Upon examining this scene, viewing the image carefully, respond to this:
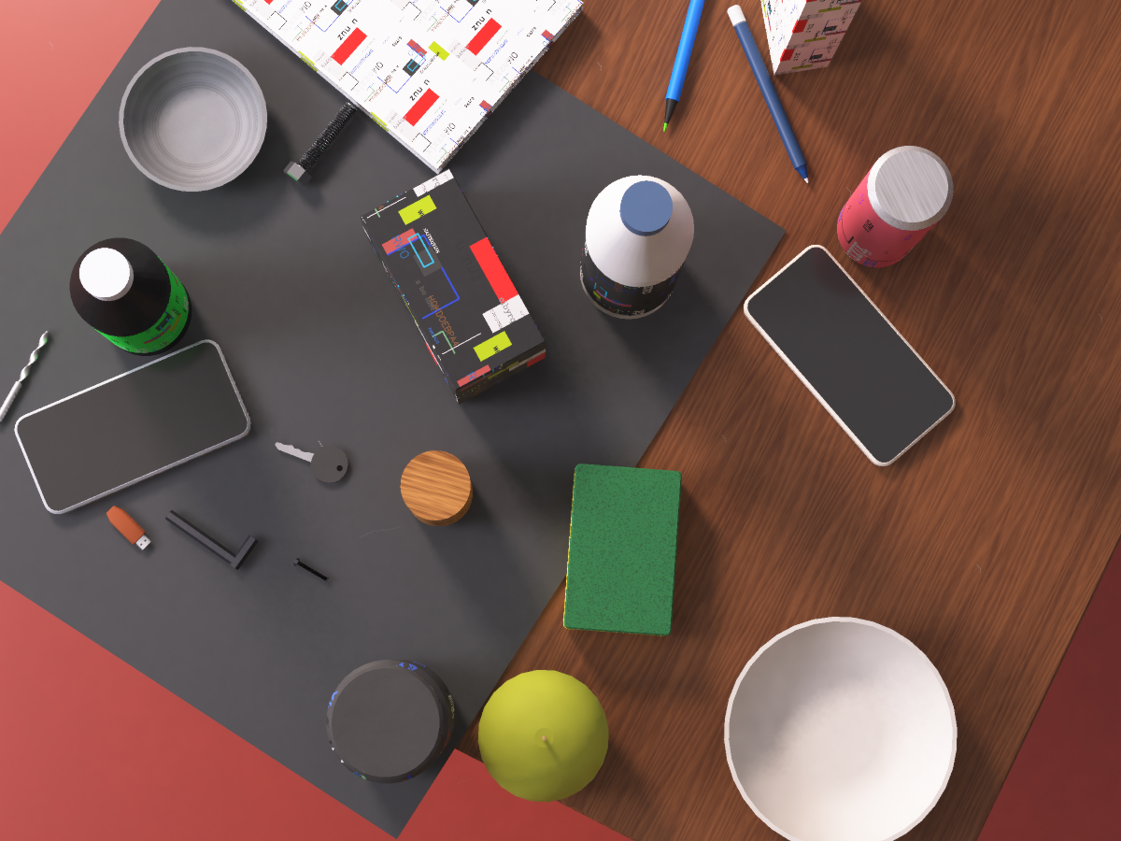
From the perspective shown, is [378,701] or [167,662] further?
[167,662]

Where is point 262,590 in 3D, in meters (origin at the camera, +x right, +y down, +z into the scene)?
(-0.196, 0.112, 1.391)

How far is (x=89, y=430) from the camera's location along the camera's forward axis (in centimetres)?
139.2

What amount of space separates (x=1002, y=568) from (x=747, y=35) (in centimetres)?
39.7

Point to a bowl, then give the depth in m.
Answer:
[840,733], 1.386 m

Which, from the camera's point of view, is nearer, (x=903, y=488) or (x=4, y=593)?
(x=903, y=488)

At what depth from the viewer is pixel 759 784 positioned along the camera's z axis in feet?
4.493

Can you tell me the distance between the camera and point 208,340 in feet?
4.598

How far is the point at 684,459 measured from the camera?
140.8 cm

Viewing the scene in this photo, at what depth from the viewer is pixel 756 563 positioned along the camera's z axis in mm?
1402

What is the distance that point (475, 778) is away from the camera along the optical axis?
2.036 metres

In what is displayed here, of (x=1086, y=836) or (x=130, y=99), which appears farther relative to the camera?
(x=1086, y=836)

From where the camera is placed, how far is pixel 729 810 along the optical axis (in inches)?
54.46

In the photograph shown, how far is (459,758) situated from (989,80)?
2.970 ft

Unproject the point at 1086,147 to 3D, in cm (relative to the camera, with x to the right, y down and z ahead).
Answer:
(35.8, -18.6, 143.7)

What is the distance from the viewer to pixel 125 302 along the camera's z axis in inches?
50.68

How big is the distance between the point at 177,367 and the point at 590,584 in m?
0.309

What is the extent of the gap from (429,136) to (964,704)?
51.7 centimetres

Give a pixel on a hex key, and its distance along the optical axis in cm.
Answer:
(211, 542), 138.7 cm
